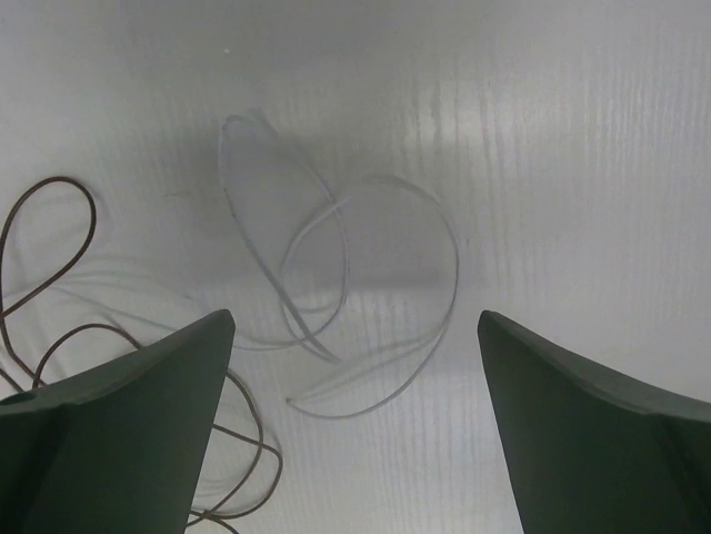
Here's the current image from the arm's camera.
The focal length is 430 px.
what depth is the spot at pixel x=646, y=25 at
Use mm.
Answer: 147 millimeters
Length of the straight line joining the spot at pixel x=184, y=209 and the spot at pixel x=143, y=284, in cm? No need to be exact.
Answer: 4 centimeters
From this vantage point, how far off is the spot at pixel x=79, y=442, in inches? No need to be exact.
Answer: 3 inches
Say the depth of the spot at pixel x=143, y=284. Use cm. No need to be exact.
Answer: 18 centimeters
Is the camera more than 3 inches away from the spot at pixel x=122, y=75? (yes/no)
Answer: Yes
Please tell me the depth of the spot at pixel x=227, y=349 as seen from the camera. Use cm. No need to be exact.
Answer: 14 centimeters
